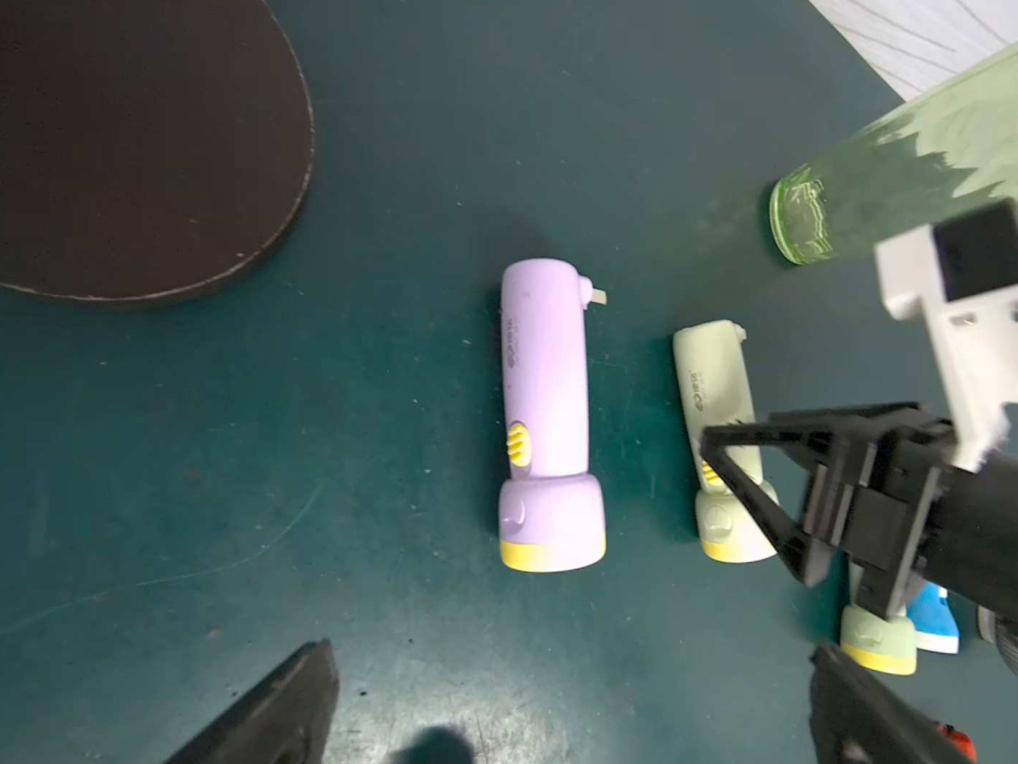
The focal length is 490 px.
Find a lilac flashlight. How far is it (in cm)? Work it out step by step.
Location: (548, 409)
Endpoints: (545, 258), (553, 571)
Span in the image = √((553 - 545)² + (571 - 258)²) = 313 px
Real span ≈ 12.0 cm
Depth = focal length × real span / span in the image = 490 × 12.0 / 313 = 18.8 cm
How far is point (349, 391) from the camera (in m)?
0.192
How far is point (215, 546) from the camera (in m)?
0.169
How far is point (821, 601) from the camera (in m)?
0.352
